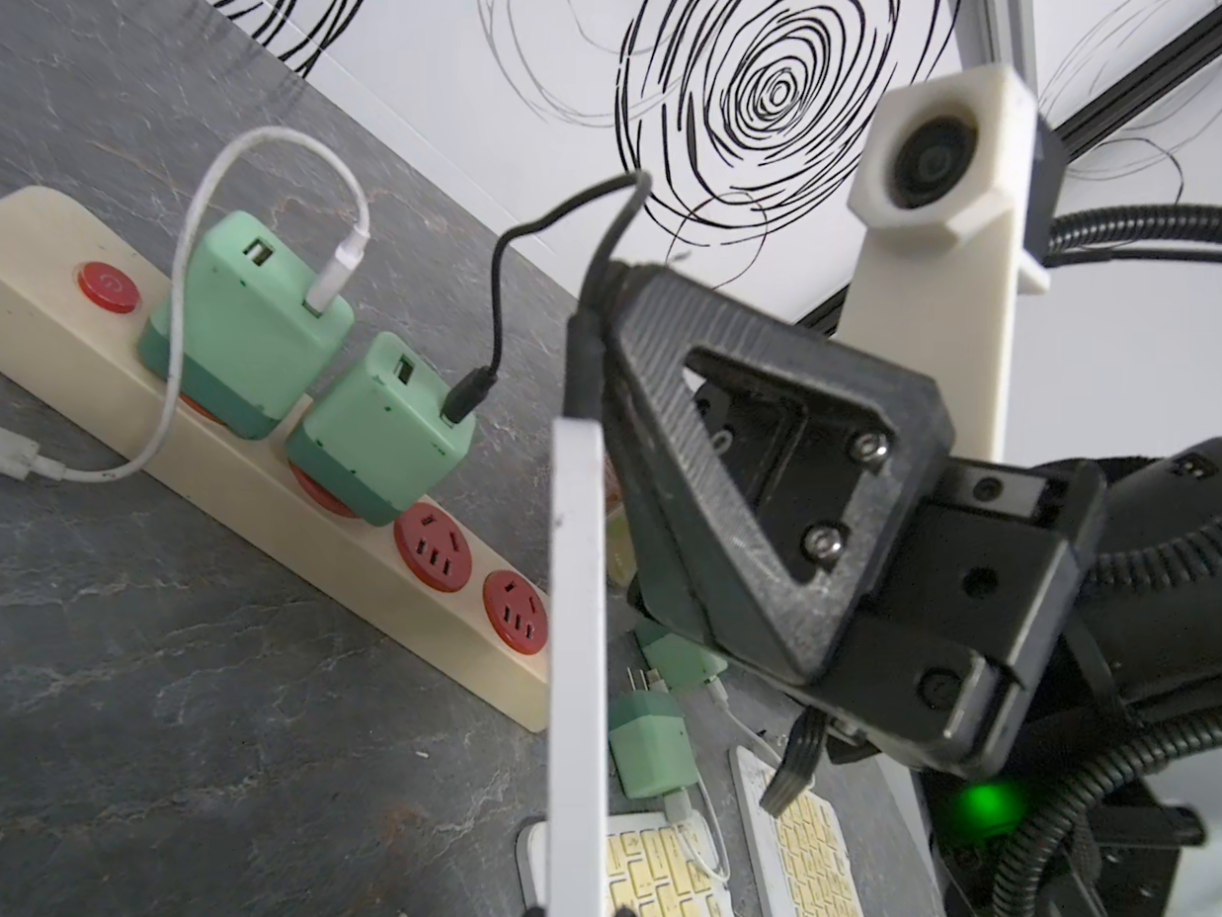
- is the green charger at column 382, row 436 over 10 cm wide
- No.
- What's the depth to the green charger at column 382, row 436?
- 20.1 cm.
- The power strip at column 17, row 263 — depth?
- 17.8 cm.
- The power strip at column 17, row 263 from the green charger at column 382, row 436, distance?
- 10.2 cm.
